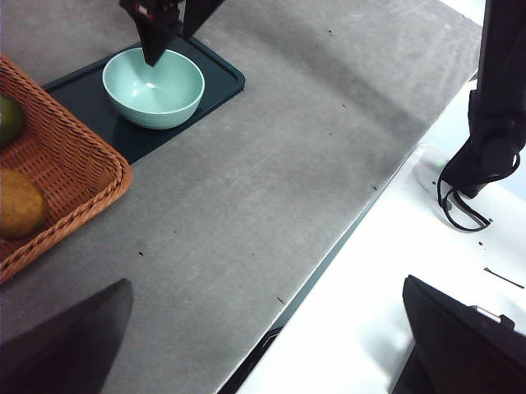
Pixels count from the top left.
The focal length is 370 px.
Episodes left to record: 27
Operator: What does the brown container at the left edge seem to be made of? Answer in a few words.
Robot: Woven wicker or similar material
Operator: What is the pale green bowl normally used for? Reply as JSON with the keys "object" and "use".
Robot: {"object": "pale green bowl", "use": "holding food"}
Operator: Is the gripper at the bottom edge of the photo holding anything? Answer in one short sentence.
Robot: No, the gripper at the bottom edge isn't holding anything.
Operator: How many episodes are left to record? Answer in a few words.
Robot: 27 episodes
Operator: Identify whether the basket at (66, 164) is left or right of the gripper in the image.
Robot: left
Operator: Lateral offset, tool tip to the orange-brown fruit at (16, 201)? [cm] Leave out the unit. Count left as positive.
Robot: 23.4
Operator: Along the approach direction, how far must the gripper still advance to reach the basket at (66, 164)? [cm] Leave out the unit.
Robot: 30.0
